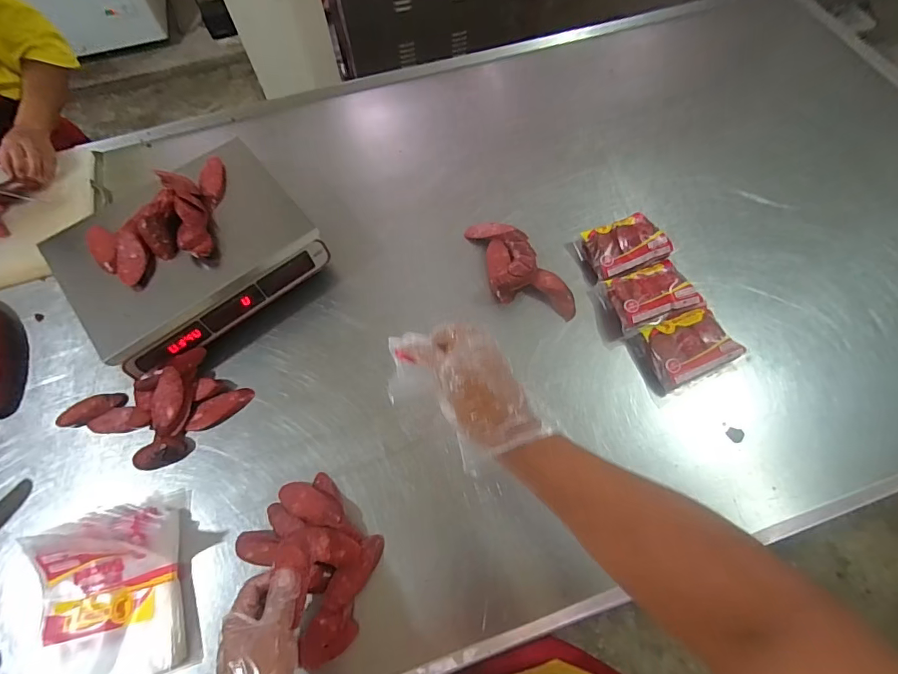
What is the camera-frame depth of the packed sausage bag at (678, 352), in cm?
68.4
